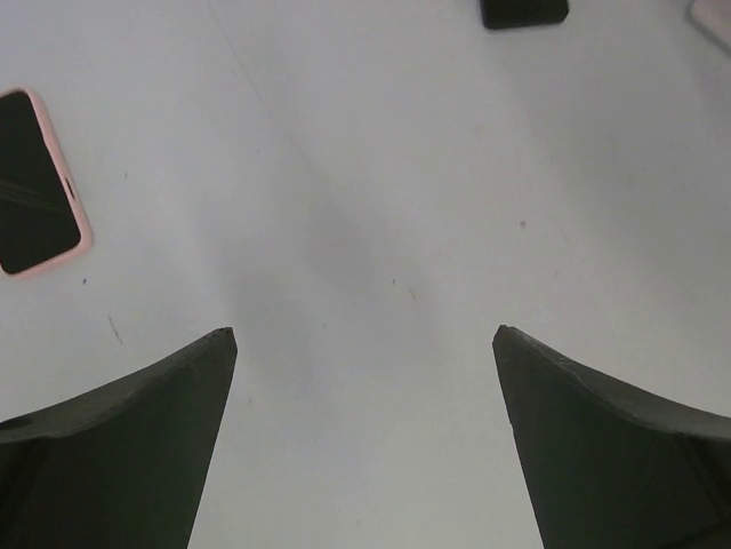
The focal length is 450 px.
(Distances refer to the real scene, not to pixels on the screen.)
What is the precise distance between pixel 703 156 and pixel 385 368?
0.310m

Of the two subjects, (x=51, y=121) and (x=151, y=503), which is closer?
(x=151, y=503)

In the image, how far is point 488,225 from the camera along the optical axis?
1.176ft

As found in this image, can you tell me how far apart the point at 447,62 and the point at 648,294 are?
249 millimetres

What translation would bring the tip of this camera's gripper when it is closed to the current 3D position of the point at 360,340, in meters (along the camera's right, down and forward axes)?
(-0.005, 0.031, 0.203)

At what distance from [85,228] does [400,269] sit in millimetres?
258

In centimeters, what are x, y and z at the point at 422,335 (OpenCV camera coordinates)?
(4.1, 4.5, 35.2)

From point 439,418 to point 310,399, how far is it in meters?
0.102

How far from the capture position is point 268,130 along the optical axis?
369 millimetres

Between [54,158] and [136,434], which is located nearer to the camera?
[136,434]

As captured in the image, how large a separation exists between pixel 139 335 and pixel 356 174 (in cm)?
21.8

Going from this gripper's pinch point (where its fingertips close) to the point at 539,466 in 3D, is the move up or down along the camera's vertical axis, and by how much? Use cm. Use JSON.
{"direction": "down", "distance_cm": 2.9}

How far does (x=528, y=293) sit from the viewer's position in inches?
13.90

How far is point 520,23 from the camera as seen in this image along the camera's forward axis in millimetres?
369

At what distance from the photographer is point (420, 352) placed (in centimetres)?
35.1

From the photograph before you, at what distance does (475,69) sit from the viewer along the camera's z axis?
1.216 feet

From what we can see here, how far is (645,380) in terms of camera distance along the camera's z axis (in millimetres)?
345

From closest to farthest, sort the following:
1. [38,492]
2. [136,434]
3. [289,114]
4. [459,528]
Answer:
1. [38,492]
2. [136,434]
3. [459,528]
4. [289,114]

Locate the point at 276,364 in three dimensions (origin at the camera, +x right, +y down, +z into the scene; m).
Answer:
(-0.073, 0.068, 0.352)

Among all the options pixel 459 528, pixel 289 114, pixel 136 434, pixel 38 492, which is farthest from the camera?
pixel 289 114

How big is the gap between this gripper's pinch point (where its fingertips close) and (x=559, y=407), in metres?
0.068

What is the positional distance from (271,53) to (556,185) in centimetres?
26.2

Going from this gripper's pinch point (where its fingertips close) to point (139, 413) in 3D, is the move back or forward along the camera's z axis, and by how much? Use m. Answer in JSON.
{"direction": "back", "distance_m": 0.060}

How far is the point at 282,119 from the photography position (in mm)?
370

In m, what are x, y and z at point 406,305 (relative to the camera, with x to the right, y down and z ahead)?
(0.029, 0.022, 0.354)

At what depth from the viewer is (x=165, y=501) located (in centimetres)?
9.9

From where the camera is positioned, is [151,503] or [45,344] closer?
[151,503]
